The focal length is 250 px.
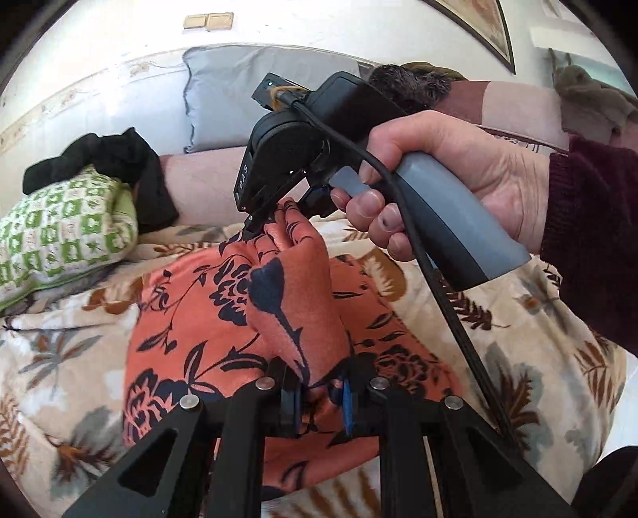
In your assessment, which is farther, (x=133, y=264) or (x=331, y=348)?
(x=133, y=264)

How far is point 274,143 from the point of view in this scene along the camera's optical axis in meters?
0.119

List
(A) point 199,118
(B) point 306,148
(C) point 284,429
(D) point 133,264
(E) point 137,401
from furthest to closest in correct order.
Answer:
(A) point 199,118 → (D) point 133,264 → (B) point 306,148 → (E) point 137,401 → (C) point 284,429

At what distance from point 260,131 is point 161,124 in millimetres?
730

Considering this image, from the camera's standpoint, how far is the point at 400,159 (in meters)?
0.110

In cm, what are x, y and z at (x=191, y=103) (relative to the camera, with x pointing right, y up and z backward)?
(-34.9, 46.8, -48.4)

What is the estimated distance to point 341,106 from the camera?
9.9 centimetres

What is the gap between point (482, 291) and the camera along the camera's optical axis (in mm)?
336

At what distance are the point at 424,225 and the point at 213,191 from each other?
0.484m

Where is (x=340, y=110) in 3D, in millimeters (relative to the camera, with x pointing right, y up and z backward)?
(11, 81, -101)

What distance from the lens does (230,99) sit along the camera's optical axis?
50.8 cm

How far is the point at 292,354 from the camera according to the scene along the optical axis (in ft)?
0.247

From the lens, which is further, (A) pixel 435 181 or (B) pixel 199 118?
(B) pixel 199 118

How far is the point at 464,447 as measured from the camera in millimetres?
44

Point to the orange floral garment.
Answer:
(223, 315)

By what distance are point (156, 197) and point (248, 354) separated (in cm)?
47.2

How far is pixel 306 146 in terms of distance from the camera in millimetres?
127

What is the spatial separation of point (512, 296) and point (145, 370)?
475mm
